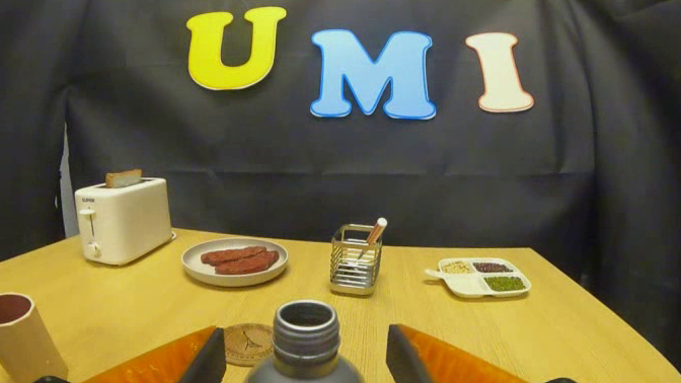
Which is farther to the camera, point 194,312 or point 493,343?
point 194,312

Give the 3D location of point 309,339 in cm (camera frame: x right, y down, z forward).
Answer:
(-1.0, 6.2, 11.0)

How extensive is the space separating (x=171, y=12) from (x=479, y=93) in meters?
0.989

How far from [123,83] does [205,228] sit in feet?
2.060

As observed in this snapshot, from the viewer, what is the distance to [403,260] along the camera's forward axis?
60.7cm

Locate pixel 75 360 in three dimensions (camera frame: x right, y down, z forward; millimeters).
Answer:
(-311, 230, 247)

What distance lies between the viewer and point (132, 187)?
1.882 ft

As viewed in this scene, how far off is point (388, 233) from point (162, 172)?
68.3cm

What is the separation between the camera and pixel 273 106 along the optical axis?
33.08 inches

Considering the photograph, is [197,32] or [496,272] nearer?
[496,272]

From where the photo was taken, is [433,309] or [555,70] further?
[555,70]

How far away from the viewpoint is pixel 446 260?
22.00 inches

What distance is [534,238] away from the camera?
28.78 inches

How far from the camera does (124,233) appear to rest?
54.6cm

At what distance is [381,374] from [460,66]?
0.803 meters

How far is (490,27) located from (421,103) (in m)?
0.356

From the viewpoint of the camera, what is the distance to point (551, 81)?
28.41 inches

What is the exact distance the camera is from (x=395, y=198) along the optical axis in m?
0.812

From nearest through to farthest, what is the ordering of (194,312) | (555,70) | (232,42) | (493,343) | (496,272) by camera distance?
1. (493,343)
2. (194,312)
3. (496,272)
4. (555,70)
5. (232,42)

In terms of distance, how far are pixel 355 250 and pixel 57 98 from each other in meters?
1.214

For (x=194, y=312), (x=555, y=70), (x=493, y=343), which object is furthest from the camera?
(x=555, y=70)

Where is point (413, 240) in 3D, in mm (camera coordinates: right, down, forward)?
(185, 139, 808)

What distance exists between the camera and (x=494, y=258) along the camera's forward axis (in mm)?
547
